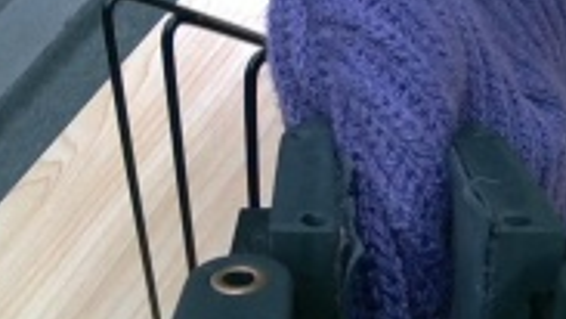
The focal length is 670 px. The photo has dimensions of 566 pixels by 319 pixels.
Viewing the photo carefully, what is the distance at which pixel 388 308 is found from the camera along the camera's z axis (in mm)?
90

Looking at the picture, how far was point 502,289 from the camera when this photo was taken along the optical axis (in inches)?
3.07

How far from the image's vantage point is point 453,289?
92mm

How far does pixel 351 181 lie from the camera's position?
9.4cm

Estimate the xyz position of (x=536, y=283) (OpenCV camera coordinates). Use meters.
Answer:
(0.030, 0.014, 0.077)

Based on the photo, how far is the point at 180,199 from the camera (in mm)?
368

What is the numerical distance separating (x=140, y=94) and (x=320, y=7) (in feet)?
1.08

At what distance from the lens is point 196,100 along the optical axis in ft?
1.34

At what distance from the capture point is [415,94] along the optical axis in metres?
0.10

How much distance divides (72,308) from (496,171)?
321mm

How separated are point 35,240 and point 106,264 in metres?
0.05

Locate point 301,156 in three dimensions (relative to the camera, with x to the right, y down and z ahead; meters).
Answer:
(0.003, 0.000, 0.092)

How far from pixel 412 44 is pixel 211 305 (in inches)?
2.16

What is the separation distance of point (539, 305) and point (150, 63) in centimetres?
38.4

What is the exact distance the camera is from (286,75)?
0.11 m

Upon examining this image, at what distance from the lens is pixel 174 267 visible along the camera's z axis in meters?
0.36

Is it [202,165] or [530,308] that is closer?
[530,308]

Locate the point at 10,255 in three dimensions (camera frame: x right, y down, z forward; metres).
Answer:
(-0.156, 0.055, 0.397)

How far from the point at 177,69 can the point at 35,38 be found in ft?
3.69
